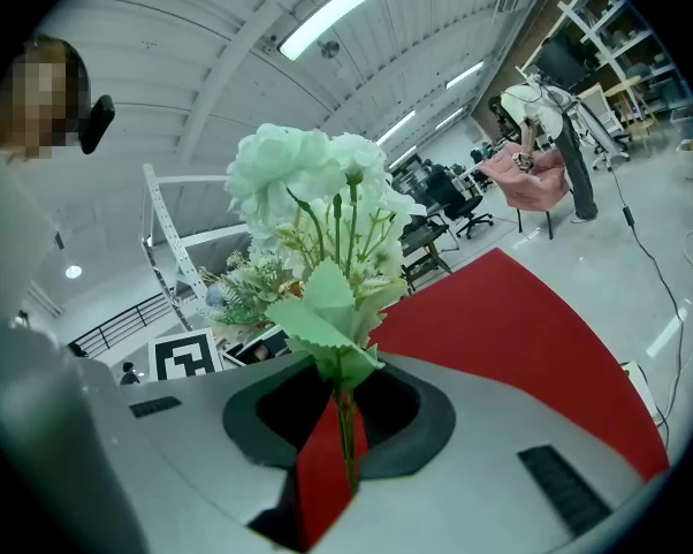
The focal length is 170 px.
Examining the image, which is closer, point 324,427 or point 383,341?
point 324,427

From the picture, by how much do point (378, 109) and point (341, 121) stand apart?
94.4 centimetres

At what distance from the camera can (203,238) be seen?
2.176ft

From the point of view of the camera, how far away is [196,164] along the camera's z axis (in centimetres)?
141.9

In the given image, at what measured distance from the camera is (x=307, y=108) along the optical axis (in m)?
1.78

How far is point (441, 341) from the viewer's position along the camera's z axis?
0.26m

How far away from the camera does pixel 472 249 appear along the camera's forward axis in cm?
201.4

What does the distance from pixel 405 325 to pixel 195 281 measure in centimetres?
76.0

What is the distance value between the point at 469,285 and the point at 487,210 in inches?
136.45

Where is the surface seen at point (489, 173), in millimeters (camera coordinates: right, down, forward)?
(1483, -1042, 1308)

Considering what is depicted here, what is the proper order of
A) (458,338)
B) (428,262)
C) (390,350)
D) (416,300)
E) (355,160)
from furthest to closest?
(428,262) > (416,300) > (390,350) > (458,338) > (355,160)

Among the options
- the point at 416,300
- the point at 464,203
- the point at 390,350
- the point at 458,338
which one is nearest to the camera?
the point at 458,338

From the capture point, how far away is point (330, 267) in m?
0.10

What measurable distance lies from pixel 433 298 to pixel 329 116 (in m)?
3.24

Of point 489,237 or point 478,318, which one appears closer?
point 478,318

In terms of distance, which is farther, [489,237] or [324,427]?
[489,237]

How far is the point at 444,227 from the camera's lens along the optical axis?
6.921 feet

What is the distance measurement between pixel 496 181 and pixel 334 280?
212.4cm

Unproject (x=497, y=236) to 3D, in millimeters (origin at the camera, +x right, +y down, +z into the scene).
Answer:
(1923, -484, 1761)

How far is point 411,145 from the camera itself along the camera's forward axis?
13.186 feet

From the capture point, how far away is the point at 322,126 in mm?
2285

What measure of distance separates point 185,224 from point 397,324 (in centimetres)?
152.1

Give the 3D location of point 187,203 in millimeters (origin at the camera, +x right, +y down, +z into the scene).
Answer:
(-1045, -467, 835)
